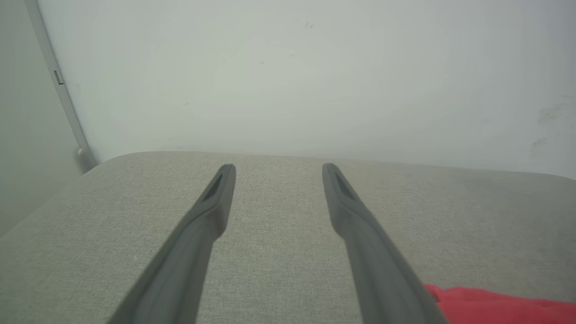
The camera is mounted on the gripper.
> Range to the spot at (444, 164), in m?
0.681m.
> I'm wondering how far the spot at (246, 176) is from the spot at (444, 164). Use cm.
63.6cm.
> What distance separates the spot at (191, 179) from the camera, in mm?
370mm.
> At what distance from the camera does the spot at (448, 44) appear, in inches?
20.7in.
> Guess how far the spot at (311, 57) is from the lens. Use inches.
21.6in.
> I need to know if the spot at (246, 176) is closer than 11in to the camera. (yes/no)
No.
